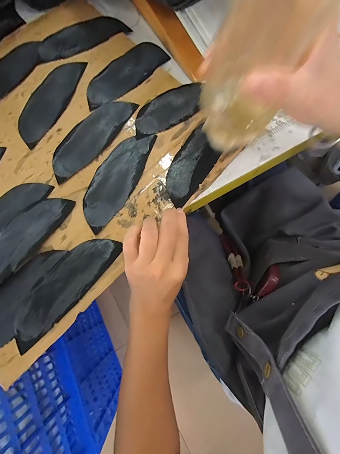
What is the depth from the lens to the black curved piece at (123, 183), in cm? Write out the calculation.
Opposite edges: (155, 135), (93, 232)
Real size across the view ≈ 14.1 cm
Size in pixels = √((155 - 93)² + (232 - 135)²) = 115 px
Focal length ≈ 220 px
Distance from the camera = focal length × real size / size in pixels = 220 × 14.1 / 115 = 27.0 cm
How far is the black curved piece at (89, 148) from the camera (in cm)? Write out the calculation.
Opposite edges: (57, 181), (134, 103)
Real size across the view ≈ 14.0 cm
Size in pixels = √((134 - 57)² + (181 - 103)²) = 110 px
Distance from the camera = focal length × real size / size in pixels = 220 × 14.0 / 110 = 28.0 cm
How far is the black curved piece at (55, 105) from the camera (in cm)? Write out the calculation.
Opposite edges: (85, 62), (26, 144)
Real size across the view ≈ 13.5 cm
Size in pixels = √((85 - 26)² + (144 - 62)²) = 101 px
Distance from the camera = focal length × real size / size in pixels = 220 × 13.5 / 101 = 29.4 cm
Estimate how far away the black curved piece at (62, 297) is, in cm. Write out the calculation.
Opposite edges: (118, 241), (17, 344)
Real size across the view ≈ 15.7 cm
Size in pixels = √((118 - 17)² + (344 - 241)²) = 144 px
Distance from the camera = focal length × real size / size in pixels = 220 × 15.7 / 144 = 24.0 cm
